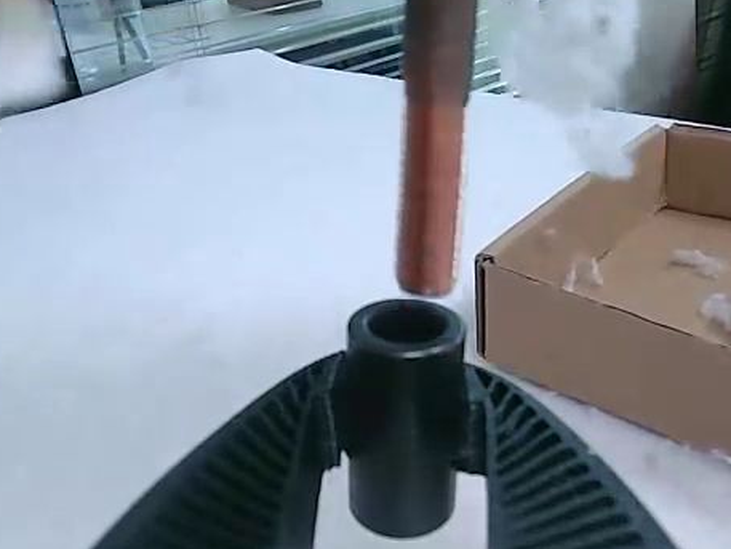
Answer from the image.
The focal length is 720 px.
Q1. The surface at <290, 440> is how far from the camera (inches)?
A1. I'd say 4.2 inches.

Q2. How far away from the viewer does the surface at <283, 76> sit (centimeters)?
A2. 63.4 centimeters or so.

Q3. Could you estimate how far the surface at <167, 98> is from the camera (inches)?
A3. The camera is 23.7 inches from the surface at <167, 98>.

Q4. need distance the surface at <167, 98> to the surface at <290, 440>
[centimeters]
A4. Straight line: 54.5 centimeters.

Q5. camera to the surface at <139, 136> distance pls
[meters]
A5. I'd estimate 0.518 meters.

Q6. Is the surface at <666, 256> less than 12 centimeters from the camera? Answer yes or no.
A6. No.

